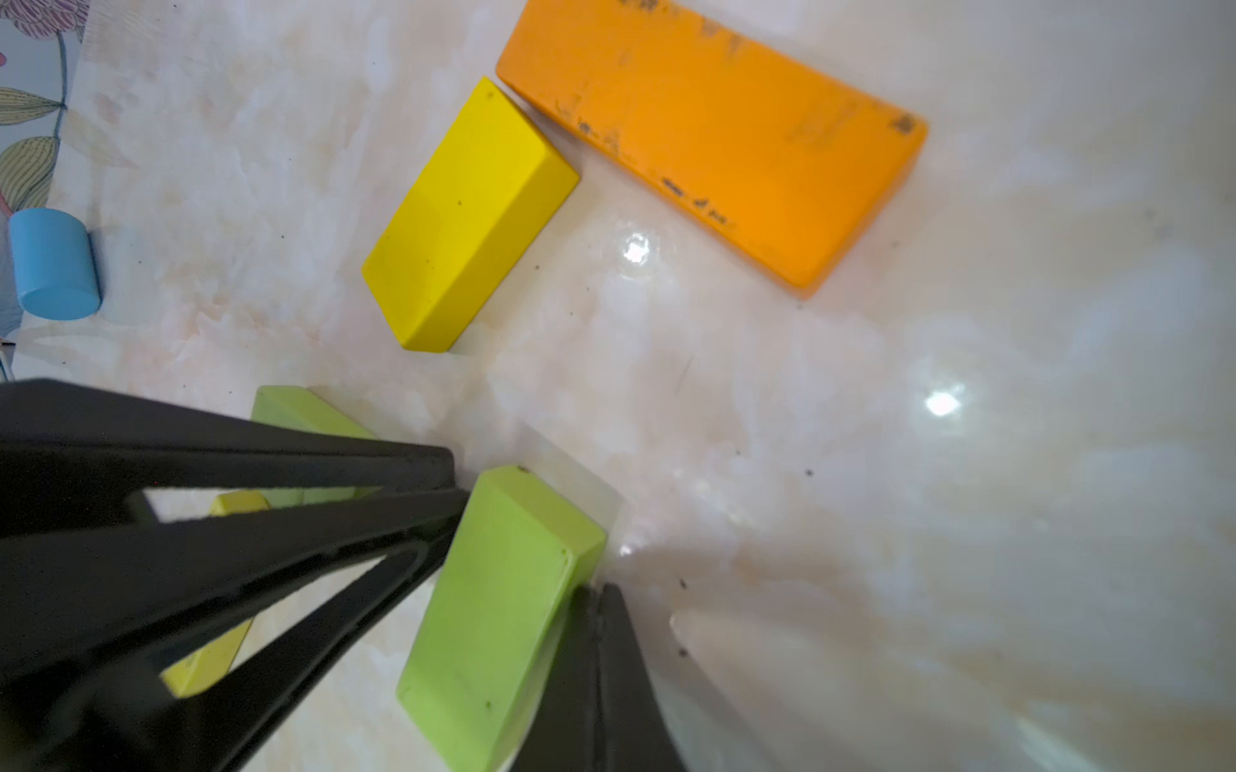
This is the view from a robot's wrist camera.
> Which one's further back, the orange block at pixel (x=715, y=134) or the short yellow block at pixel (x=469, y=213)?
the short yellow block
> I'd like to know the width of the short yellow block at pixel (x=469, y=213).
~3.3 centimeters
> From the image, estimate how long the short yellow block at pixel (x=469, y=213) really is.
~6.0 centimeters
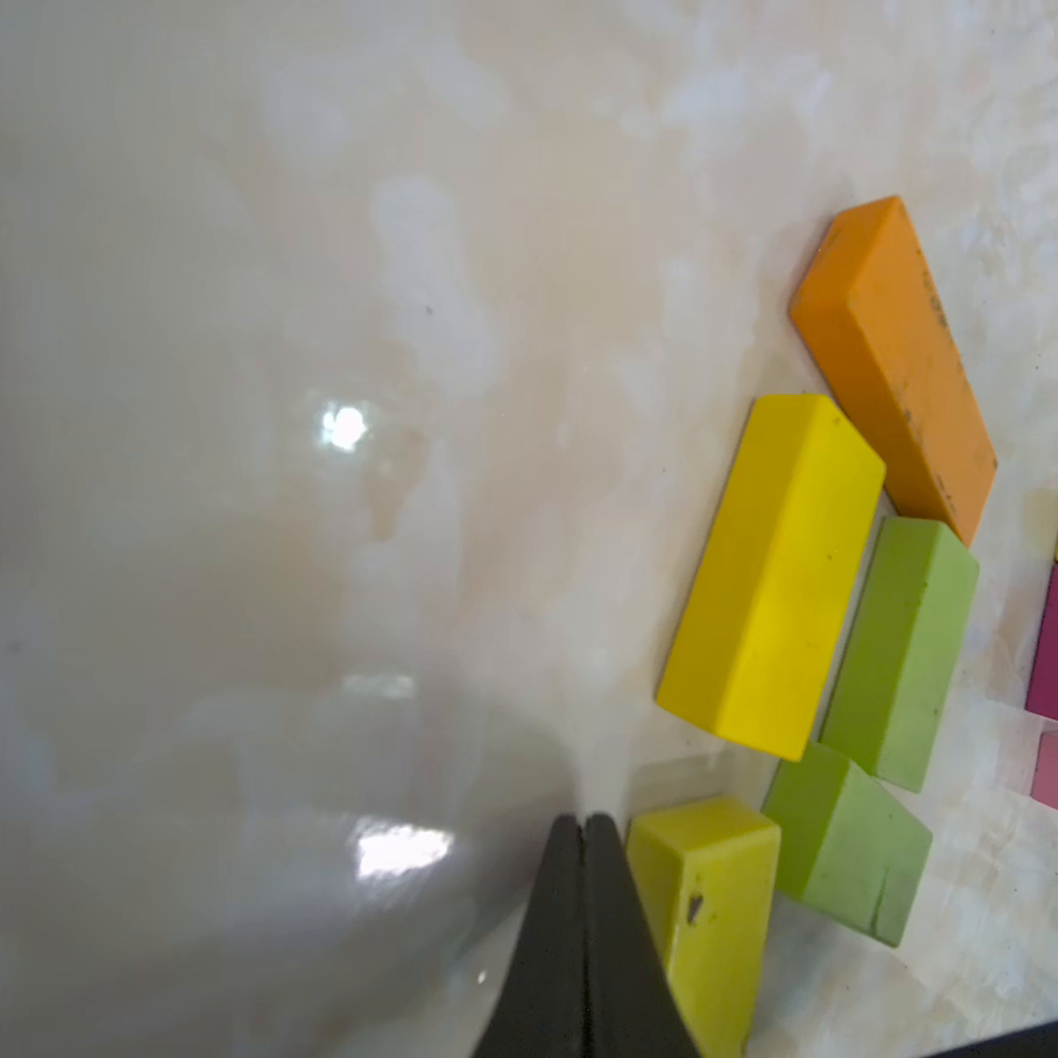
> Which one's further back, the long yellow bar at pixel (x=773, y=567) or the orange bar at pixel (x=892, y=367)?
the orange bar
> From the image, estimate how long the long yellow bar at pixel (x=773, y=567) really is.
~5.9 centimeters
